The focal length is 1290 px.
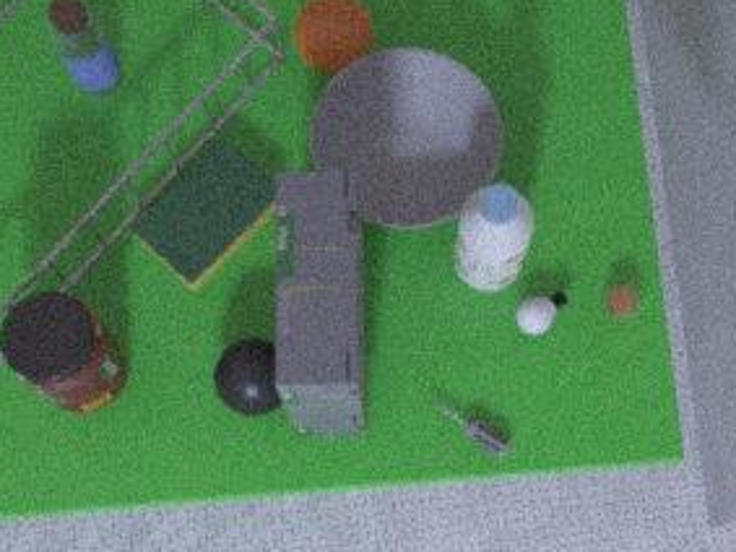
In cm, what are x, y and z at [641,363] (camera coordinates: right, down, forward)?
(24.0, 7.6, 111.9)

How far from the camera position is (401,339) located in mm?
1130

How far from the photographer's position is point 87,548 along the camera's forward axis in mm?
1818

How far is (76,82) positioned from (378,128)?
27.3 cm

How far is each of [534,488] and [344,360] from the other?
987 mm

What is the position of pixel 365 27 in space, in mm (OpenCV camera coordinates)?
(-2, -218, 1156)

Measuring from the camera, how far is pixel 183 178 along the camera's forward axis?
1145 mm

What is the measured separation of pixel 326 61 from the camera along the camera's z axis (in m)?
1.156

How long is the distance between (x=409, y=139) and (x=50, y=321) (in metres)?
0.366

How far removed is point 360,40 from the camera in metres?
1.153

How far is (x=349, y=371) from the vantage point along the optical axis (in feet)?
2.964

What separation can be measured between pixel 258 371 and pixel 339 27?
1.027 ft

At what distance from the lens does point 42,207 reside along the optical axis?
46.13 inches

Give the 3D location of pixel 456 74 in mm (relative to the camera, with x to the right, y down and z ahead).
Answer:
(79, -177, 1151)

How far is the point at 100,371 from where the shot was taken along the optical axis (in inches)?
40.82

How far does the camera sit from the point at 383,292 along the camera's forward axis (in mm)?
1142
